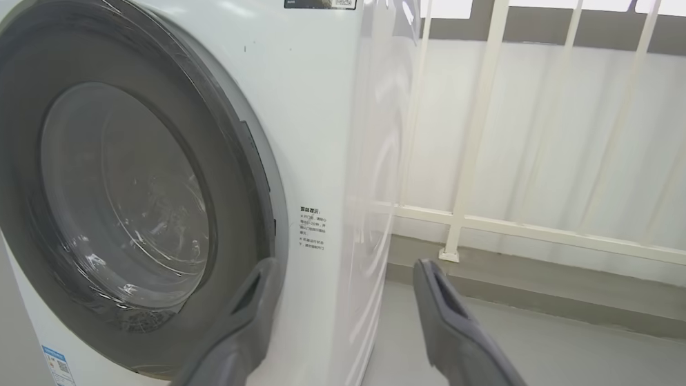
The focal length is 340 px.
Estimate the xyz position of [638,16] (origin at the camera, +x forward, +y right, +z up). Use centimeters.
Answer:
(92.8, 80.5, 48.1)

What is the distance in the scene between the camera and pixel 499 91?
1.073 metres

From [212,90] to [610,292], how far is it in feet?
4.588

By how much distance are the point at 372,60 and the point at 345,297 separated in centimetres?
26.8

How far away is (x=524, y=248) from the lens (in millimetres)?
1260

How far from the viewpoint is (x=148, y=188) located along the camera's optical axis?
1.555 feet

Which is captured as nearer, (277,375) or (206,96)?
(206,96)

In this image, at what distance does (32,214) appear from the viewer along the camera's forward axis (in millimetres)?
466

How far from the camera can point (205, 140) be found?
332mm

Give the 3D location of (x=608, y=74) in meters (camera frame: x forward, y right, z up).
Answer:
(0.989, 0.764, 0.343)

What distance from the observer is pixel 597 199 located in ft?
3.507

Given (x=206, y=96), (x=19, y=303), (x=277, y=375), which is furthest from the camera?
(x=19, y=303)

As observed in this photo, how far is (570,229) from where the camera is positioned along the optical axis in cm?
112.4

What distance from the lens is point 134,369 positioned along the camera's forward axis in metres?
0.466

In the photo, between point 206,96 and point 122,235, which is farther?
point 122,235

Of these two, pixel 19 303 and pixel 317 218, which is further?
pixel 19 303

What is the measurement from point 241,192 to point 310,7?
178 millimetres

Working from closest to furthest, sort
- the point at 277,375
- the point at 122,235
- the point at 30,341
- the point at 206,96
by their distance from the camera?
the point at 206,96, the point at 277,375, the point at 122,235, the point at 30,341

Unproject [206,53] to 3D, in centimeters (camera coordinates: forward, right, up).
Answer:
(34.1, -13.8, 14.0)

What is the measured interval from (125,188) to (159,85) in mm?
238

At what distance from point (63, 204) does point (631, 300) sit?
5.103 ft

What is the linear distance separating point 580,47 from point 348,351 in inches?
41.82

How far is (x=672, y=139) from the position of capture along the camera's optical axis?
98.6 cm
